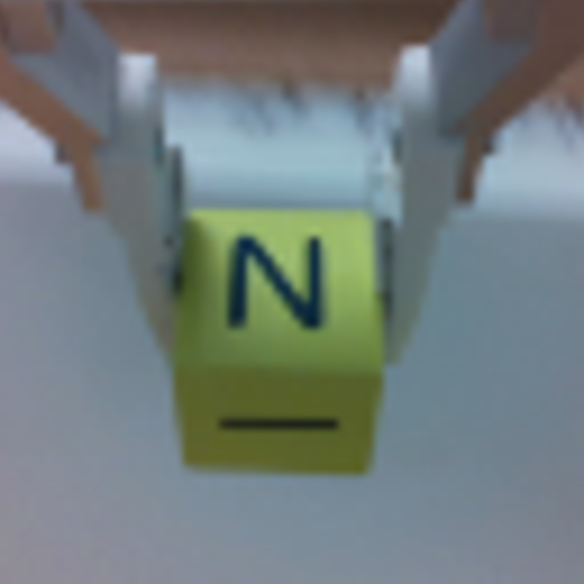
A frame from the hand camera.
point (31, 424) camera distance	0.300 meters
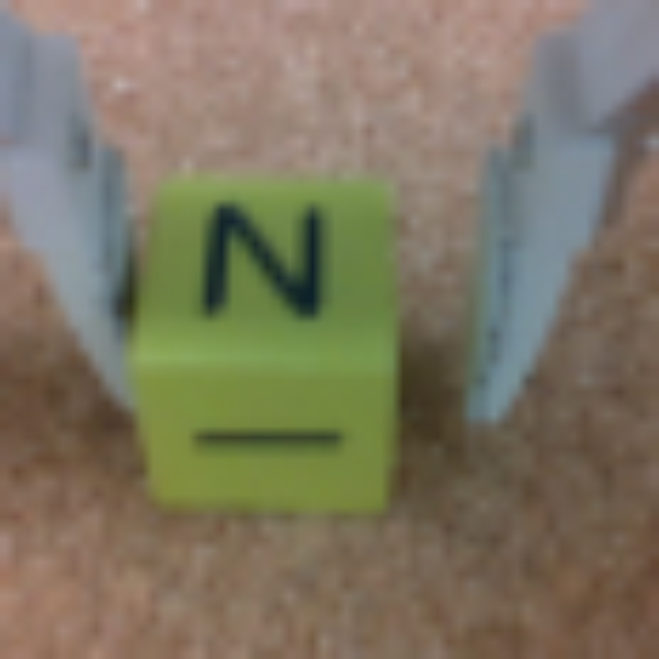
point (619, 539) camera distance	0.168 meters
